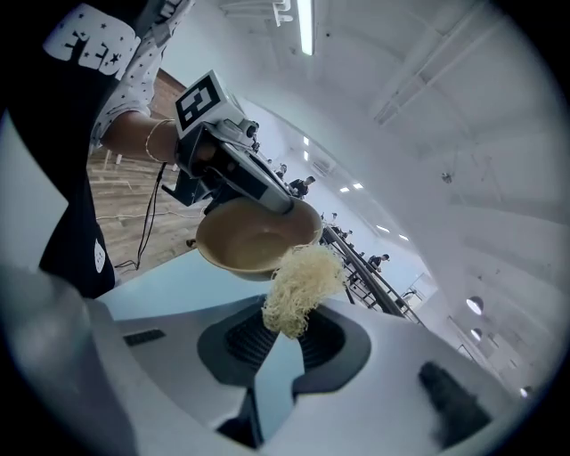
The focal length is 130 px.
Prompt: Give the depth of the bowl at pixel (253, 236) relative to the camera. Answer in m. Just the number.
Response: 0.168

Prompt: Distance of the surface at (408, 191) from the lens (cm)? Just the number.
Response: 242.8

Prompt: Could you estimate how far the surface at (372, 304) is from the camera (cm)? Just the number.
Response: 362.1

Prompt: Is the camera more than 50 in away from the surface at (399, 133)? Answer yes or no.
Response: yes

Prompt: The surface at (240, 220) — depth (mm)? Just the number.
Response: 164

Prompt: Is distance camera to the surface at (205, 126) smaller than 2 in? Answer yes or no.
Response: no

